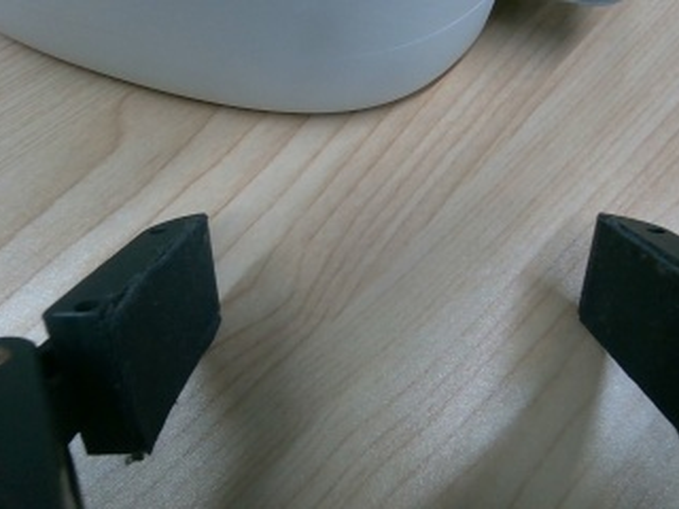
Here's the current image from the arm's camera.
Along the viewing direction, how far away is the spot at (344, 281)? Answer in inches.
Around 4.1in.
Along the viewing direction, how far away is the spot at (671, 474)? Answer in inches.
Around 3.3in.
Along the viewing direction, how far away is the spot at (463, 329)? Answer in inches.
Around 3.9in.
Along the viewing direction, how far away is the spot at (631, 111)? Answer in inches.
Around 4.7in.
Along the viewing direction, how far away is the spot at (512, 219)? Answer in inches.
Around 4.3in.
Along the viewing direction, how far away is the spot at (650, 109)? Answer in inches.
Around 4.7in.
